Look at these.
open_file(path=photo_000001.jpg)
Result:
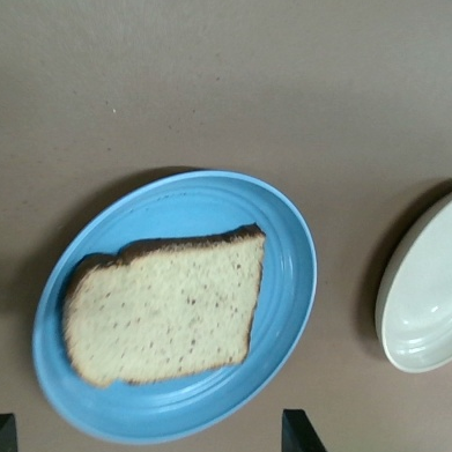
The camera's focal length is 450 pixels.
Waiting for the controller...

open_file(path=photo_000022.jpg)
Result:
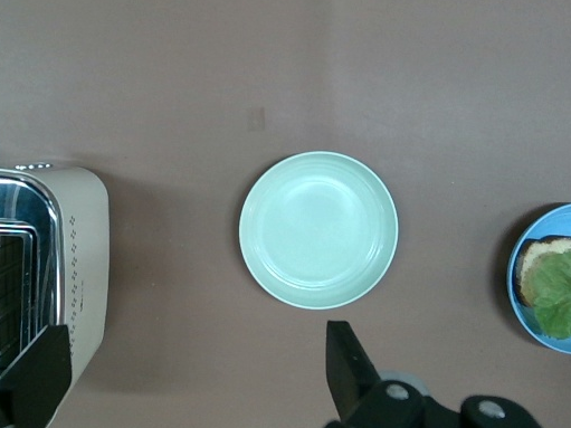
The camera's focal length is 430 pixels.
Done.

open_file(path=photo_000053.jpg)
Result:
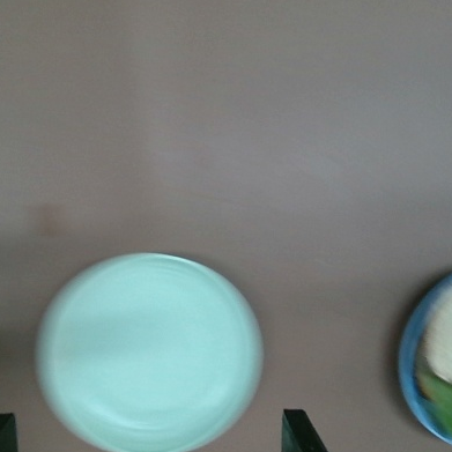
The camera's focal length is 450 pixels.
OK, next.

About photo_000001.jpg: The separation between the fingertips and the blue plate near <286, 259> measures 188 mm.
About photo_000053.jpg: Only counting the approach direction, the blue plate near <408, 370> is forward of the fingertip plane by 284 mm.
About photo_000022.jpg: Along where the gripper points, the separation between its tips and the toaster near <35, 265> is 207 mm.
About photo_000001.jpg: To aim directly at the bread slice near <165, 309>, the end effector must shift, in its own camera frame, up.
